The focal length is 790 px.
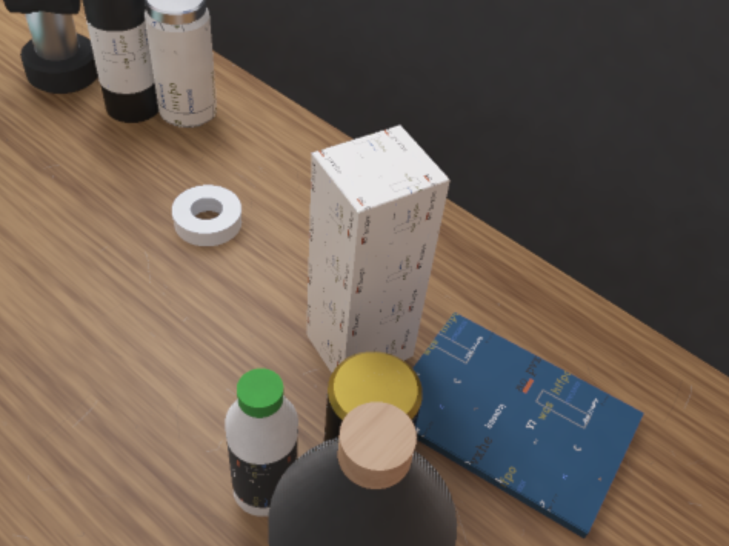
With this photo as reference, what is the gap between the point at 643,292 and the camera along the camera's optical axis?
3.650ft

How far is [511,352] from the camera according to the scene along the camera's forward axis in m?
0.71

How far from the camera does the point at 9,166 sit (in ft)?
2.73

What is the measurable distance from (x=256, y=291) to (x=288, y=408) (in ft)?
0.76

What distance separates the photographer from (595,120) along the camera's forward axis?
100.8cm

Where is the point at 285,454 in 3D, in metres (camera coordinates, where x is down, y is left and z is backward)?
(0.125, 0.054, -0.545)

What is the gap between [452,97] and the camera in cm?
115.4

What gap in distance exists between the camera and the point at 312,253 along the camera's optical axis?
62.7 cm

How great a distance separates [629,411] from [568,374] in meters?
0.06

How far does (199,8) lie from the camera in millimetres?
795

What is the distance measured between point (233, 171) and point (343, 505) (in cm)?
58.5

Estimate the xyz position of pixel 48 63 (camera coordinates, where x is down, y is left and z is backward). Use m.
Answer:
(-0.231, 0.350, -0.893)

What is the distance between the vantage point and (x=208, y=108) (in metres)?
0.88

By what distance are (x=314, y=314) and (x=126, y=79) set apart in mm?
360

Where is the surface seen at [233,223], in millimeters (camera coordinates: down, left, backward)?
(-48, 128, -777)

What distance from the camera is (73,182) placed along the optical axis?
0.82 meters
